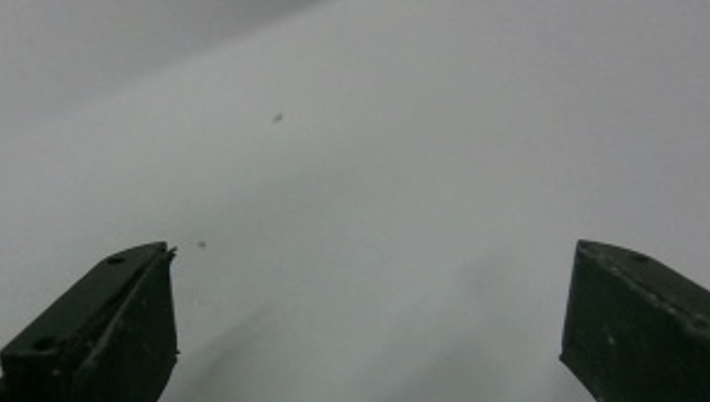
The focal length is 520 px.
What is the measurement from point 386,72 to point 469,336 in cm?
9.5

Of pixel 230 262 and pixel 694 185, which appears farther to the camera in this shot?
pixel 694 185

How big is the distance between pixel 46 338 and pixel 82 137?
0.342ft

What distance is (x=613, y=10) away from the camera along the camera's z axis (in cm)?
21.5

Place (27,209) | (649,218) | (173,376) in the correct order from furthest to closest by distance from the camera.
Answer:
(649,218) → (27,209) → (173,376)

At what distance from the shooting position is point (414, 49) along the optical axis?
0.621 feet

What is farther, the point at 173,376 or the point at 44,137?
the point at 44,137

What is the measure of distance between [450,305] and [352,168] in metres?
0.049

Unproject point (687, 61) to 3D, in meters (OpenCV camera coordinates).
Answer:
(0.123, -0.052, 0.201)

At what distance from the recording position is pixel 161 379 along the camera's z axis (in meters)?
0.083

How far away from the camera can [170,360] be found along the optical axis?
0.093m

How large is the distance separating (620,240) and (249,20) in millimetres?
142

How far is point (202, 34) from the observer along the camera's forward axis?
0.598 feet

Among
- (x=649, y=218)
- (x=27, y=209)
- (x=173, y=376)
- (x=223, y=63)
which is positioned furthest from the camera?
(x=223, y=63)

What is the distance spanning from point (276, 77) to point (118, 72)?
5.1 cm

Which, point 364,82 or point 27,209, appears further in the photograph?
point 364,82

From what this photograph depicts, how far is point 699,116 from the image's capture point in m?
0.183

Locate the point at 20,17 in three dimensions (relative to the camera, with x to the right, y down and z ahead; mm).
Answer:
(-117, -64, 178)

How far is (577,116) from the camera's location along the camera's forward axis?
17.7 cm

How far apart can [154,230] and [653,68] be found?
0.182 m

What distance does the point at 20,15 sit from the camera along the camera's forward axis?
17.9cm

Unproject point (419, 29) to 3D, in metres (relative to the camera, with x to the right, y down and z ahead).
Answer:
(0.023, -0.062, 0.196)

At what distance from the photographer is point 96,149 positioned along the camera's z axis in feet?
0.484
